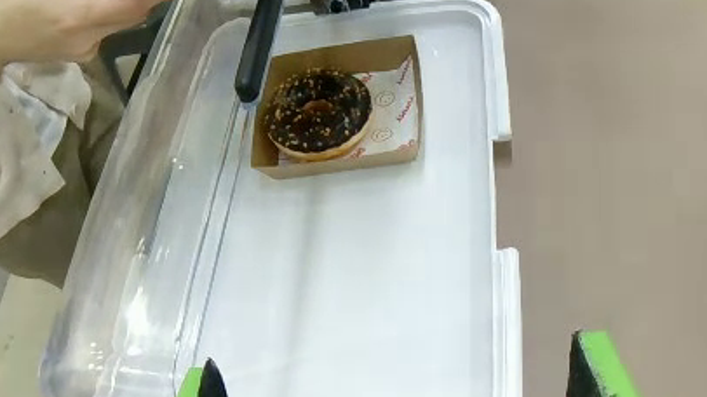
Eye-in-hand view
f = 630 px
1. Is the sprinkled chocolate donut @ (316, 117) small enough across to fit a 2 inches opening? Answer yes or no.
No
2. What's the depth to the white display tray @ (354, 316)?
Approximately 17.5 inches
